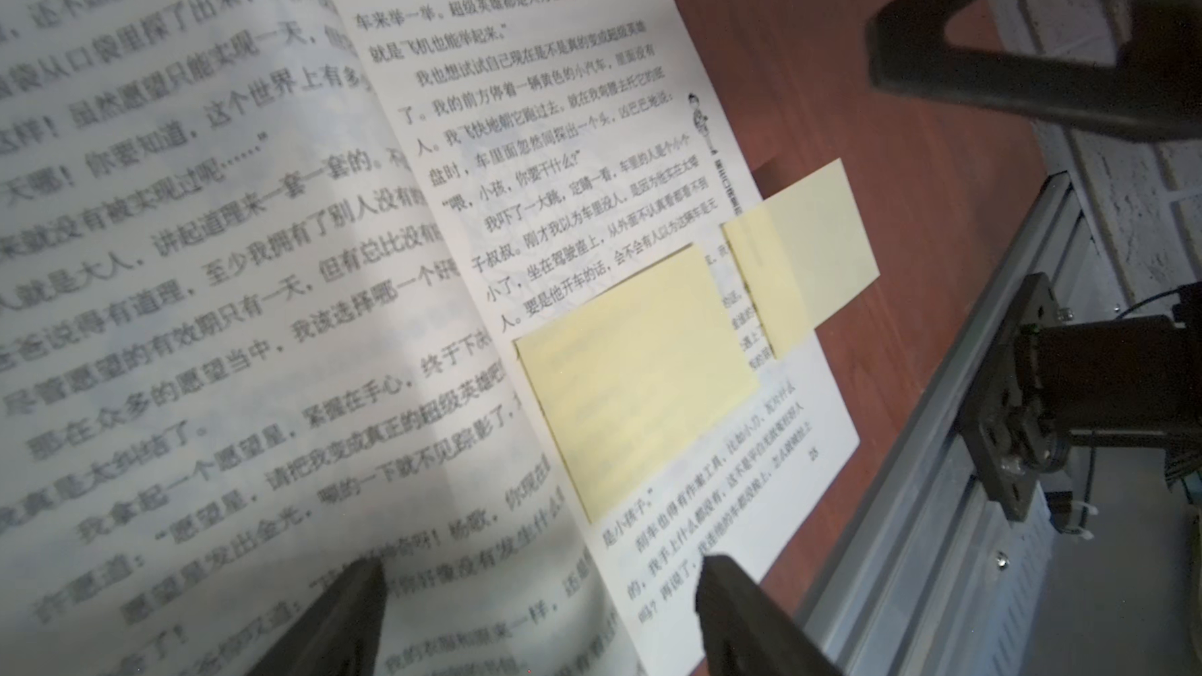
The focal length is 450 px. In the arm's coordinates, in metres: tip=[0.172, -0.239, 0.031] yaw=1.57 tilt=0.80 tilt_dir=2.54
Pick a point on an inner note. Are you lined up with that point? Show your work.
Inner note: pixel (637, 375)
Where the gripper would land if lowered vertically: (515, 544)
Gap right in the image ≈ 0.049 m
Gap up in the image ≈ 0.038 m
Image right, in the arm's axes = (cos(yaw), sin(yaw)) = (cos(1.57), sin(1.57)) = (0.001, 1.000)
Image up, in the arm's axes = (-sin(yaw), cos(yaw)) = (-1.000, 0.001)
Move = gap right * image right + gap up * image up = 0.049 * (0.001, 1.000) + 0.038 * (-1.000, 0.001) = (-0.038, 0.049) m
Target = tip + move = (0.172, -0.239) + (-0.038, 0.049) = (0.134, -0.190) m
Distance to move = sqrt((-0.038)^2 + 0.049^2) = 0.062 m
Lined up (within 0.02 m)? 0.062 >= 0.02, so no
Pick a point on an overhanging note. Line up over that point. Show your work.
Overhanging note: pixel (810, 249)
Where the gripper would land if lowered vertically: (515, 544)
Gap right in the image ≈ 0.156 m
Gap up in the image ≈ 0.093 m
Image right, in the arm's axes = (cos(yaw), sin(yaw)) = (cos(1.57), sin(1.57)) = (0.001, 1.000)
Image up, in the arm's axes = (-sin(yaw), cos(yaw)) = (-1.000, 0.001)
Move = gap right * image right + gap up * image up = 0.156 * (0.001, 1.000) + 0.093 * (-1.000, 0.001) = (-0.093, 0.156) m
Target = tip + move = (0.172, -0.239) + (-0.093, 0.156) = (0.079, -0.083) m
Distance to move = sqrt((-0.093)^2 + 0.156^2) = 0.182 m
Lined up before moving (within 0.02 m)? 0.182 >= 0.02, so no
